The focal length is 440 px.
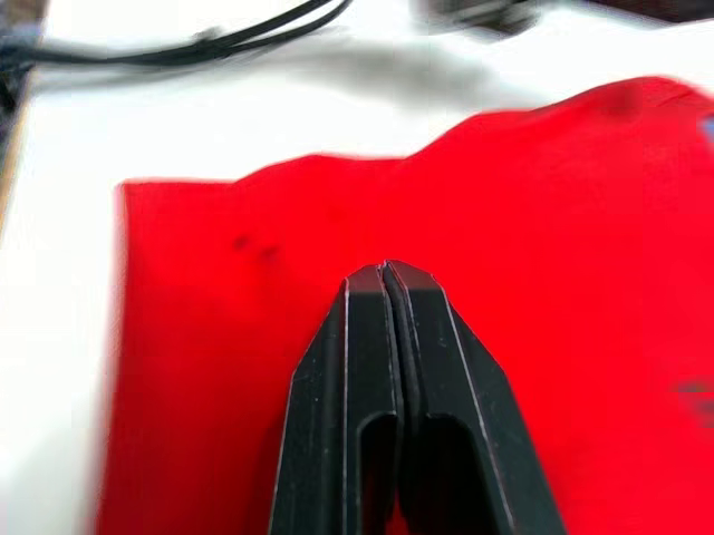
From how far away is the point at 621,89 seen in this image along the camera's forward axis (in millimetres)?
167

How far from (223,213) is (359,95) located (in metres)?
0.120

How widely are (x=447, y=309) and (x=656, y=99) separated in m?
0.154

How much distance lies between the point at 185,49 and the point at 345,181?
146mm

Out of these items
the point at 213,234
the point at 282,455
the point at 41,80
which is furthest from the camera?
the point at 41,80

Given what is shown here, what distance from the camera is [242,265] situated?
10.6 cm

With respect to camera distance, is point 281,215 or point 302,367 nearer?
point 302,367

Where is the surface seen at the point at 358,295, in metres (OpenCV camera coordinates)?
(0.000, 0.005, 0.072)

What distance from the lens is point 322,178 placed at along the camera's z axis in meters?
0.128

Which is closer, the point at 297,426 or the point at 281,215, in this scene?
the point at 297,426

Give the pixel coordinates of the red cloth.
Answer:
[558, 256]

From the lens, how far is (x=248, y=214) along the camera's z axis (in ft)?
0.381

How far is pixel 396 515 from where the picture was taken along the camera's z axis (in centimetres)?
6.4

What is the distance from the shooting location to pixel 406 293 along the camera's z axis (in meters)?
0.071

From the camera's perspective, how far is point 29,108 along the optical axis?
180mm

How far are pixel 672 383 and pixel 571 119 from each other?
10.3cm

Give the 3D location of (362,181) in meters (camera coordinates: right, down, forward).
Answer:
(0.001, -0.024, 0.128)

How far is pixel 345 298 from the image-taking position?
0.238 ft
